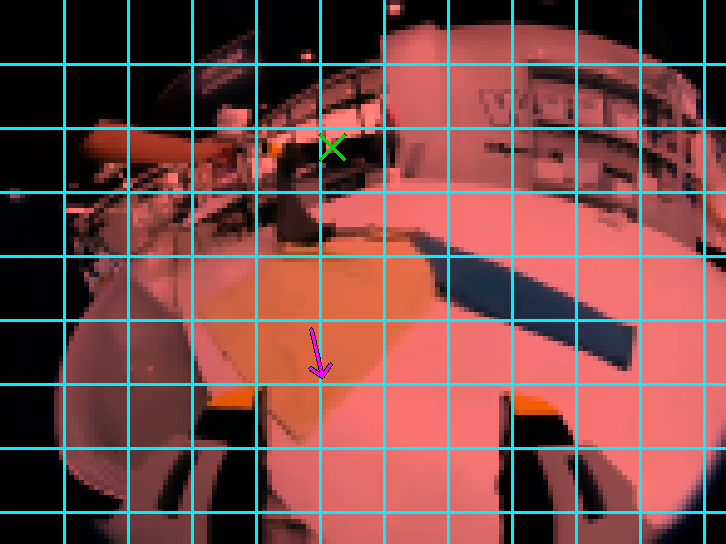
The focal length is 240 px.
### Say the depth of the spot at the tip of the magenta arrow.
Roughly 22.4 cm

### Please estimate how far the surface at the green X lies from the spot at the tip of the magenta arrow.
Roughly 461.1 cm

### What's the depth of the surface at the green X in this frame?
Roughly 393.5 cm

